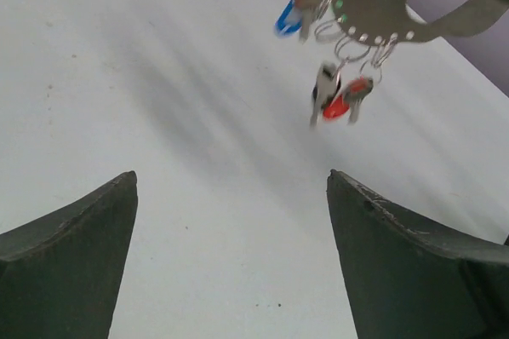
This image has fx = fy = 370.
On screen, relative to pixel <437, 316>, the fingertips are higher.
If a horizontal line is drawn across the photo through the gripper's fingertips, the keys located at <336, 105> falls above it.
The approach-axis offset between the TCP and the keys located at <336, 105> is 11.7 cm.
